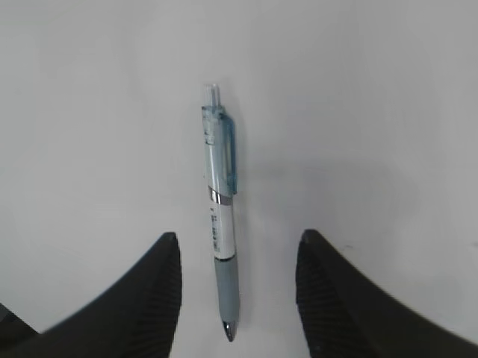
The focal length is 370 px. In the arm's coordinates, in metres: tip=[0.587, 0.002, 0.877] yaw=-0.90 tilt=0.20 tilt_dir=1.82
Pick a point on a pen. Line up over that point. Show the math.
Pen: at (219, 145)
Spot straight below the gripper: (261, 162)
Gap right in the picture ≈ -0.021 m
Gap up in the picture ≈ 0.011 m
Picture right, in the arm's axes = (cos(yaw), sin(yaw)) = (cos(-0.90), sin(-0.90)) = (0.622, -0.783)
Picture up, in the arm's axes = (-sin(yaw), cos(yaw)) = (0.783, 0.622)
Move = gap right * picture right + gap up * picture up = -0.021 * (0.622, -0.783) + 0.011 * (0.783, 0.622) = (-0.004, 0.023) m
Target = tip + move = (0.587, 0.002) + (-0.004, 0.023) = (0.583, 0.025) m
Length of the move = sqrt((-0.004)^2 + 0.023^2) = 0.023 m
Lined up to begin with (within 0.02 m)? 0.023 >= 0.02, so no
